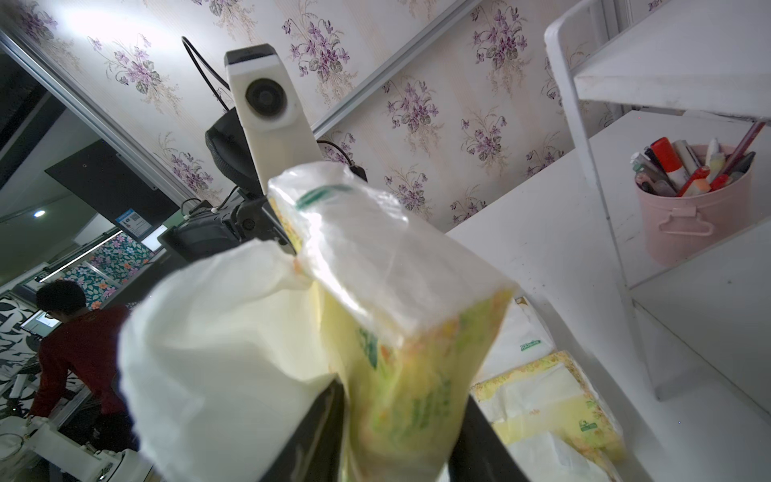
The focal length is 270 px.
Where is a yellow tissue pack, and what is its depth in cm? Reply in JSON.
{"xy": [542, 397], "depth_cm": 30.3}
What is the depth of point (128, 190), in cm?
68.9
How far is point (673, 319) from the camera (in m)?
0.184
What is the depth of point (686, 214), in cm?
31.0
